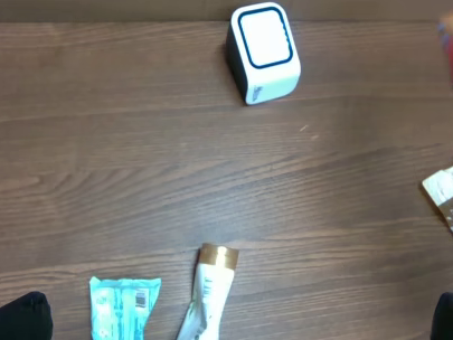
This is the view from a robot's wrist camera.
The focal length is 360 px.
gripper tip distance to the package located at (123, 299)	38.4 cm
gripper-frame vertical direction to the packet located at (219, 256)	down
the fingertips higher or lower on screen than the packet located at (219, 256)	lower
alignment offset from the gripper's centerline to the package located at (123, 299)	13.6 cm left; 24.6 cm down
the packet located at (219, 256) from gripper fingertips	38.3 cm
